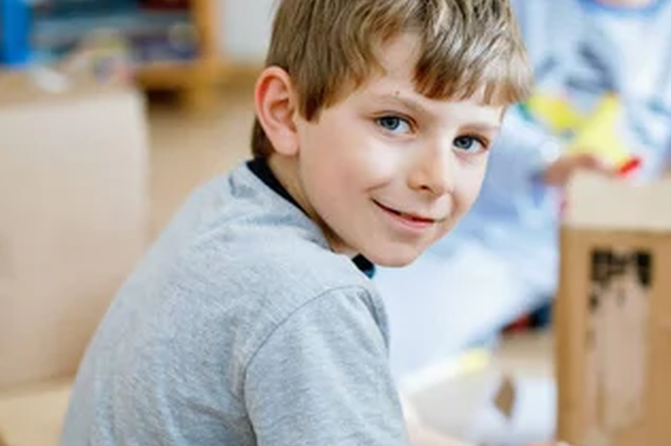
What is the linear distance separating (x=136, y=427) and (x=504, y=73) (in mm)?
344

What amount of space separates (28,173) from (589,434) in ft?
2.54

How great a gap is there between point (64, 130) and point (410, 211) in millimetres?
981

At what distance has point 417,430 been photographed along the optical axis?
4.31ft

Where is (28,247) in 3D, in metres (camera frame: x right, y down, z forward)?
(-0.38, 0.03, 1.98)

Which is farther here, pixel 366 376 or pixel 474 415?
pixel 474 415

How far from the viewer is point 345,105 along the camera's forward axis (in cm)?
106

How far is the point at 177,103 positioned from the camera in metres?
3.44

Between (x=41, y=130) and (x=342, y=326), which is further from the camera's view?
(x=41, y=130)

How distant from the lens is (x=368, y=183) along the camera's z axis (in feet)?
3.51

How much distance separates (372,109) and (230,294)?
0.52ft

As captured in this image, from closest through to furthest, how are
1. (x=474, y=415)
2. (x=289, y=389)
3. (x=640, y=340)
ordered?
1. (x=289, y=389)
2. (x=640, y=340)
3. (x=474, y=415)

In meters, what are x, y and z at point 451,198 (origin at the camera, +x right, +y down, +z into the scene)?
(0.08, -0.02, 1.09)

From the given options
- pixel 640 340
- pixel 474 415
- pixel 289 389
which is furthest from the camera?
pixel 474 415

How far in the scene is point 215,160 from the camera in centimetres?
297

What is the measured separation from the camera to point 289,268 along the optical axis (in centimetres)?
101

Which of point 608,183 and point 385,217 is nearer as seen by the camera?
point 385,217

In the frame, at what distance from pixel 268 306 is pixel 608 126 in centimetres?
110

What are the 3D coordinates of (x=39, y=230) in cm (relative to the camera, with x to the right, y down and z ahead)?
(-37, 1, 198)

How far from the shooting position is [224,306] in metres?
1.02

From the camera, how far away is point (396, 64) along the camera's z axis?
105 centimetres

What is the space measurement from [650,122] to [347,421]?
1.16 metres

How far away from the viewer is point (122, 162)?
6.65 ft
